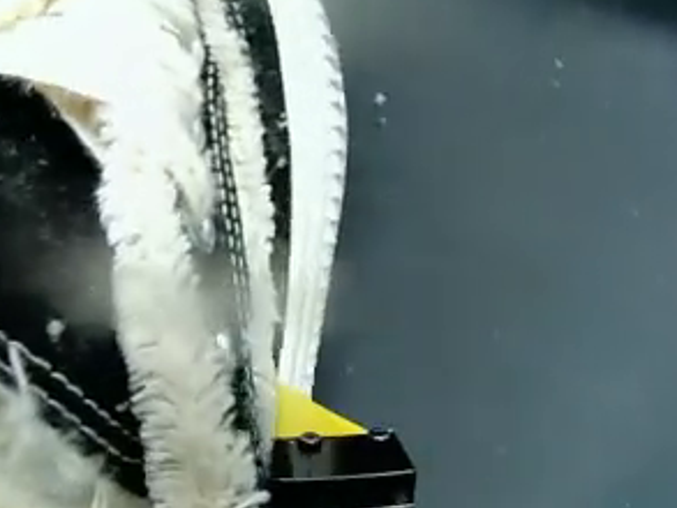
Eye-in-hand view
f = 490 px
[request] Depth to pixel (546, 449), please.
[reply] 18.7cm
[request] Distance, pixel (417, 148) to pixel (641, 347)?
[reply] 13.7cm
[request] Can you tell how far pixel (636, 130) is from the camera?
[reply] 17.7cm
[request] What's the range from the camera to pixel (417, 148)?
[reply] 17.0cm
